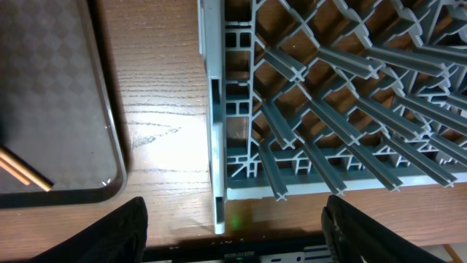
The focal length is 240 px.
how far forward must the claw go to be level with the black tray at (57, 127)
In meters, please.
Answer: The black tray at (57, 127): 0.157 m.
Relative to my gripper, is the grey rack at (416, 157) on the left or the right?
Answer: Should be right.
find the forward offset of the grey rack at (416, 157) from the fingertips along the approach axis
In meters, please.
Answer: About 0.144 m.
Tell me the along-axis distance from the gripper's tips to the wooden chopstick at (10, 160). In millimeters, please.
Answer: 150 mm or so.
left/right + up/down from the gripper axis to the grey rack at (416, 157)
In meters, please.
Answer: To center the grey rack at (416, 157) on the tool axis, the gripper moves 0.195 m to the right and 0.058 m down.
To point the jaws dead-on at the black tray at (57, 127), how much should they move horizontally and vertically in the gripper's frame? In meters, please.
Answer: Aligning the claw with the black tray at (57, 127) in the gripper's own frame takes 0.187 m to the left and 0.030 m down.
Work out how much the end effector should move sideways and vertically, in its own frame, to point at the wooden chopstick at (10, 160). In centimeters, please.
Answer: To line the gripper up with the wooden chopstick at (10, 160) in its own frame, it should move 24.7 cm to the left and 6.8 cm down.
